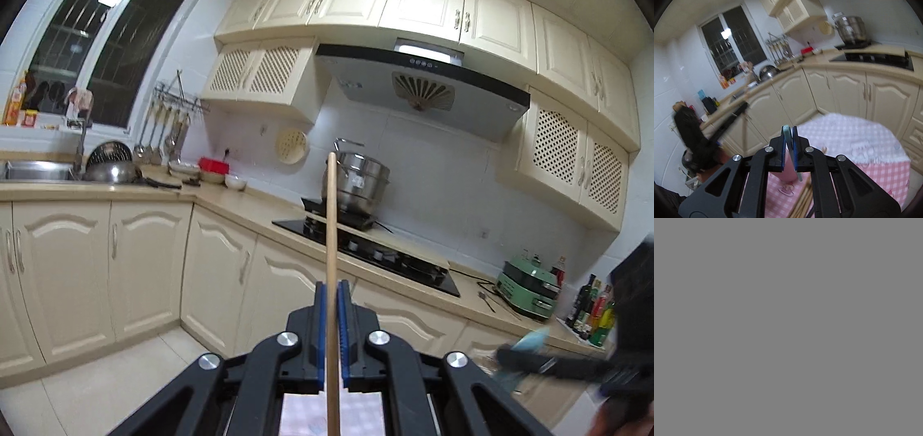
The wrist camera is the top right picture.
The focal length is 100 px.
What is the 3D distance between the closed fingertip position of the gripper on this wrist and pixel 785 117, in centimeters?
122.2

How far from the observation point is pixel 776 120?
4.244 feet

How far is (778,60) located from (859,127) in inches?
63.58

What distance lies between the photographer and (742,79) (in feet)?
4.97

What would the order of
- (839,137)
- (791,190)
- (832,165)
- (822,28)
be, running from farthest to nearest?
(822,28) > (839,137) > (791,190) > (832,165)

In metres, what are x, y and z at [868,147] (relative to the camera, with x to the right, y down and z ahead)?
(0.245, 0.136, 0.229)

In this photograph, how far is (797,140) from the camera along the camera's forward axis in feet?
0.32

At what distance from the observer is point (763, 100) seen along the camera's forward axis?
114.6 cm

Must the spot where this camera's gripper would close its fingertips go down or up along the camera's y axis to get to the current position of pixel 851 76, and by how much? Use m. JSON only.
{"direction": "up", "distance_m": 0.237}

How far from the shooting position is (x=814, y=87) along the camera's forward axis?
125.8 cm

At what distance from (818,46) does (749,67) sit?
1.15 metres

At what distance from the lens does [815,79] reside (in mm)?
1136

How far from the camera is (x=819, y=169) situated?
57 mm

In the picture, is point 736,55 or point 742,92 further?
point 736,55

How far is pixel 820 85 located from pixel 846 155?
958mm

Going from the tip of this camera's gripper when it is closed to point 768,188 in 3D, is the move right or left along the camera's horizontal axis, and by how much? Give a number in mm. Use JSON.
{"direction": "left", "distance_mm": 69}

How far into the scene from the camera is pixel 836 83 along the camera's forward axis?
86.3cm

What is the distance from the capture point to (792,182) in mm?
251

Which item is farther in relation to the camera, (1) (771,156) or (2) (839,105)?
(2) (839,105)

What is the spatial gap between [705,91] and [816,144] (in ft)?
5.56

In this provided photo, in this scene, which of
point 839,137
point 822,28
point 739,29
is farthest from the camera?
point 739,29

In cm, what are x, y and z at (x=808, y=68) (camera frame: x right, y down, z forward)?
(22.1, -39.3, 112.3)

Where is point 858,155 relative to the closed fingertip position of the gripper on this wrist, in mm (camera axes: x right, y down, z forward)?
(205, 119, 100)

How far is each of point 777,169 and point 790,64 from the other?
5.330ft

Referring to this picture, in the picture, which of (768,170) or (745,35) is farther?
(745,35)

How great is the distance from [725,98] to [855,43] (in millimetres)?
1815

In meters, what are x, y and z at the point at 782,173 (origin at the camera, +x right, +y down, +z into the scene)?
(-0.018, 0.180, 0.223)
